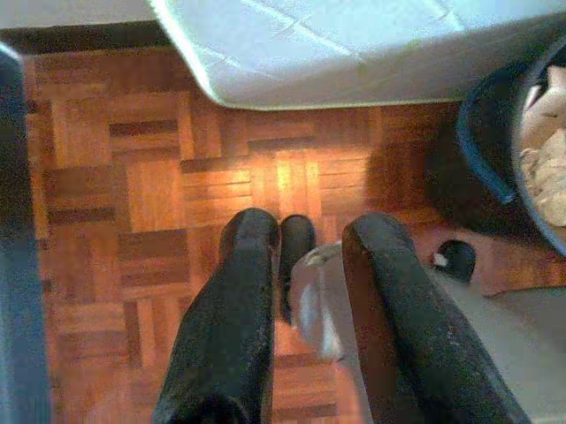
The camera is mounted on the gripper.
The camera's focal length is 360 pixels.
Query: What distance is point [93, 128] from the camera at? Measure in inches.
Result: Somewhere near 24.1 in.
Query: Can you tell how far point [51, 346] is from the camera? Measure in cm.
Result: Roughly 61.8 cm from the viewpoint.
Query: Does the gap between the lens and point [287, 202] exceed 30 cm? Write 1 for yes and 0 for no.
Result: 1
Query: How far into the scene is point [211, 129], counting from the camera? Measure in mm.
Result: That's 614 mm.
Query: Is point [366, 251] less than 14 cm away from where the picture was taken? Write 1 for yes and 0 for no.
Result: 1
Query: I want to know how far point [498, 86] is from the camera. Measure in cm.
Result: That's 39.5 cm.
